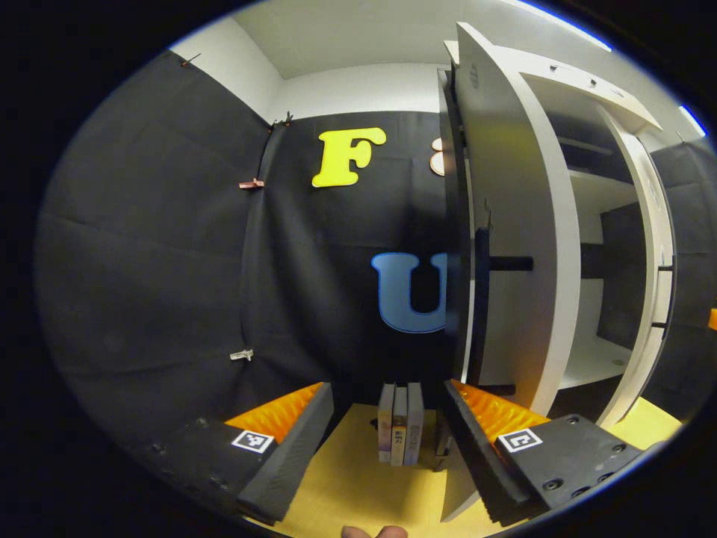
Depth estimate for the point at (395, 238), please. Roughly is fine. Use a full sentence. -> The distance from the camera to the point at (395, 238) comes out to 0.82 meters.
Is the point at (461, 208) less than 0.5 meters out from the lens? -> yes
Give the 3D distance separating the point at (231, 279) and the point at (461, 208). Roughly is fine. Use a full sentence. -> The direct distance between the point at (231, 279) and the point at (461, 208) works out to 0.75 meters.
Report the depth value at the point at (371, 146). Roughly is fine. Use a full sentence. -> From where the picture was taken, the point at (371, 146) is about 0.85 meters away.
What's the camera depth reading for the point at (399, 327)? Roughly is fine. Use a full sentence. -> The estimated depth of the point at (399, 327) from the camera is 0.80 meters.
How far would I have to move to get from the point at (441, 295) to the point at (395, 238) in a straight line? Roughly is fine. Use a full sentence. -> The segment joining the point at (441, 295) and the point at (395, 238) has a length of 0.28 meters.
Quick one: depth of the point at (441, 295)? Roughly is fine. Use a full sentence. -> The estimated depth of the point at (441, 295) from the camera is 0.78 meters.
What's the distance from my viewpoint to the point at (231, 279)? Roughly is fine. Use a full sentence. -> From the lens, the point at (231, 279) is about 0.75 meters away.
